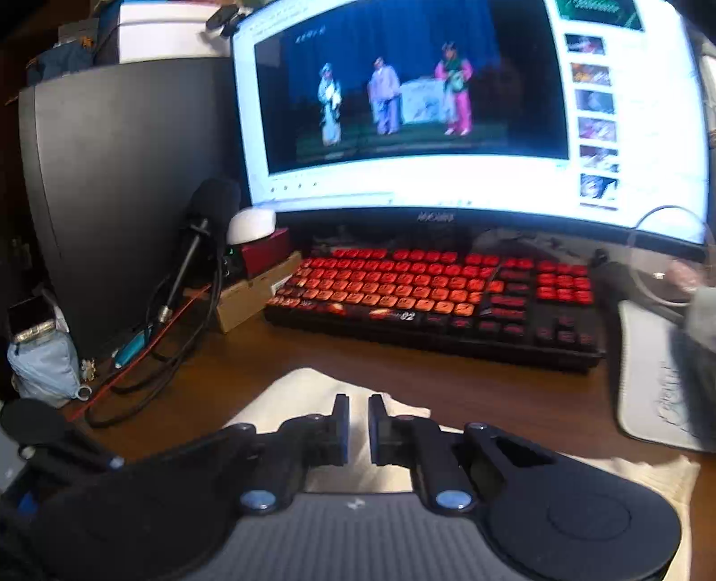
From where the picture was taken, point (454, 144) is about 0.29 metres away.
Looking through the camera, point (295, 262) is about 0.47 metres away.
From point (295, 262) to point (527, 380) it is 0.35 metres.
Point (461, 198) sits 0.32 metres from the camera.
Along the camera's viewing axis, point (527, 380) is 0.24 metres out.
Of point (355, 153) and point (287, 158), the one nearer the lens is point (355, 153).
